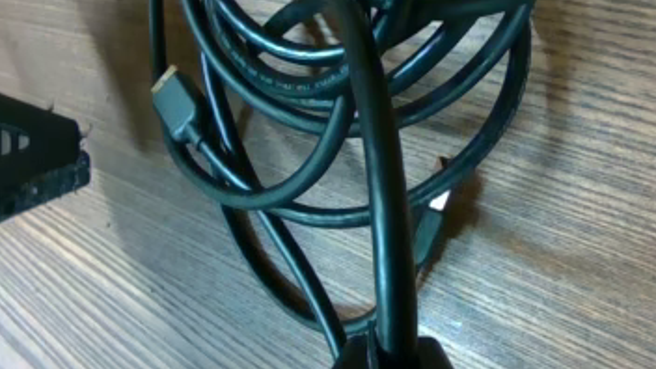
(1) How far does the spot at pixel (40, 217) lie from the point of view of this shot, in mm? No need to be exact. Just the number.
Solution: 370
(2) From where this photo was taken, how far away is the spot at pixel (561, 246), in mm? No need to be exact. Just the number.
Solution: 161
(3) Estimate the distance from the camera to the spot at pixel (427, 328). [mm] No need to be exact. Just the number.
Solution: 198
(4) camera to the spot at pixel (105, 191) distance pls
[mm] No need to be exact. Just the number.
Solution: 315
